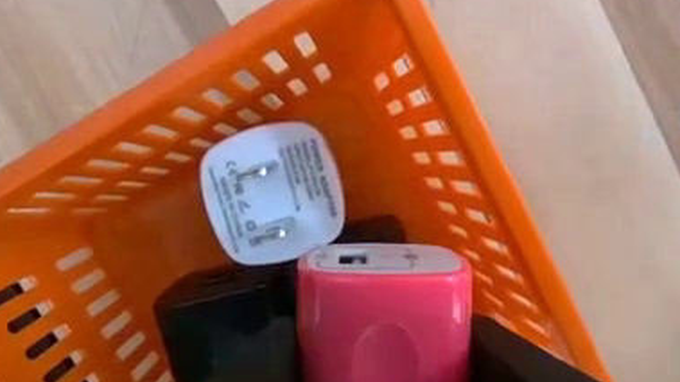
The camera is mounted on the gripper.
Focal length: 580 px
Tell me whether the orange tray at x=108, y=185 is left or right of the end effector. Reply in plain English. Left, judging by the image.
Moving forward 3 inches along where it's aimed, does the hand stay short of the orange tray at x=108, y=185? No.
